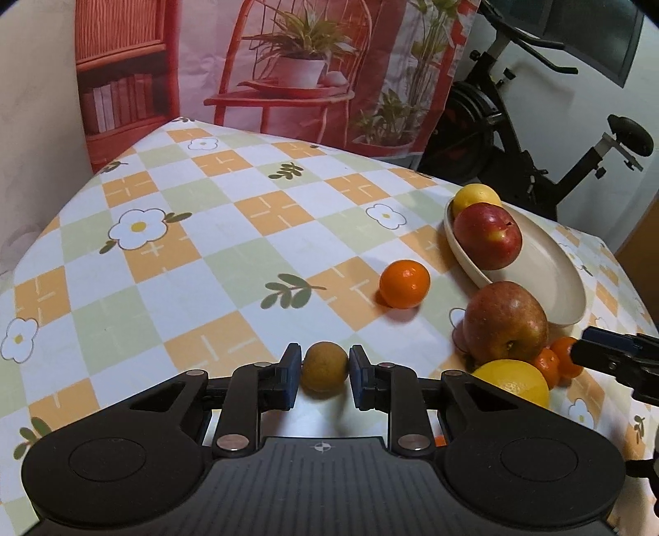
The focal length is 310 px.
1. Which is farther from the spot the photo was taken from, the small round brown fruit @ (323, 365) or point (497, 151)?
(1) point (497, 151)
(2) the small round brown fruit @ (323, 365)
(1)
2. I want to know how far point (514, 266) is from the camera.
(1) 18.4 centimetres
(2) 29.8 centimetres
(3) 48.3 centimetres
(2)
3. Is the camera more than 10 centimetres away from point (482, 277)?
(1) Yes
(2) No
(1)
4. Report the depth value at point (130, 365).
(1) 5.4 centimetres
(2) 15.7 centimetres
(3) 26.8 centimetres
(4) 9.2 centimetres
(2)
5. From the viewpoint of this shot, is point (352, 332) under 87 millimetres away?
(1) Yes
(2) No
(2)
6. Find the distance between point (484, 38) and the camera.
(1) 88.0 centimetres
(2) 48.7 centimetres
(1)
